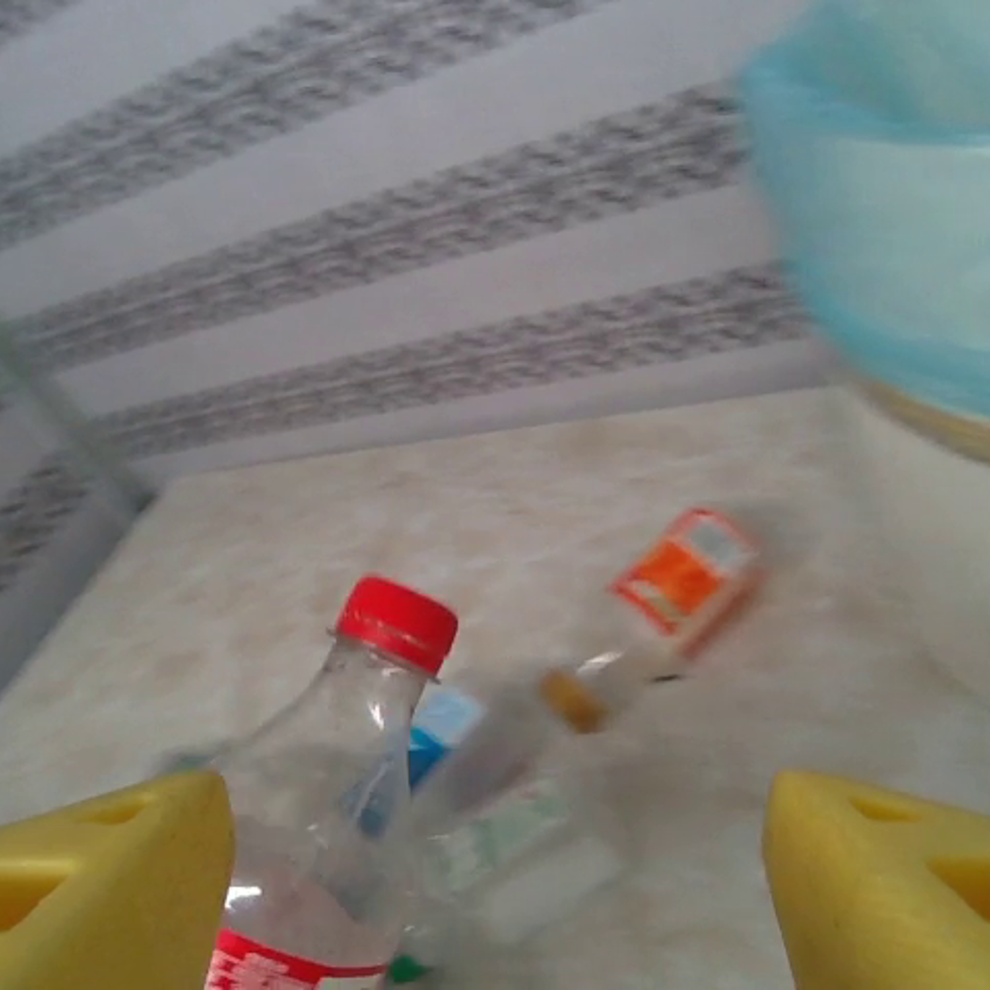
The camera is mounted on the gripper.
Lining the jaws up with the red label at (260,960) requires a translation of 56 mm to the left and 110 mm down.
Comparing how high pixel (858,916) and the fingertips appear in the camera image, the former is lower.
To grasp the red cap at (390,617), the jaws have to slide left.
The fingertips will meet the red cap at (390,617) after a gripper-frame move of 26 mm to the left, 44 mm down and 106 mm forward.
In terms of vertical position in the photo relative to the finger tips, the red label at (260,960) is further down.
